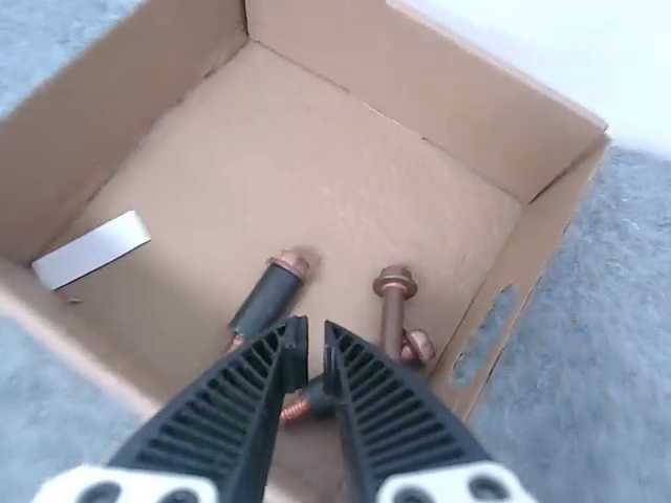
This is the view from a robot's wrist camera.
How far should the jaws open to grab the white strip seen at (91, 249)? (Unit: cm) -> 1.9
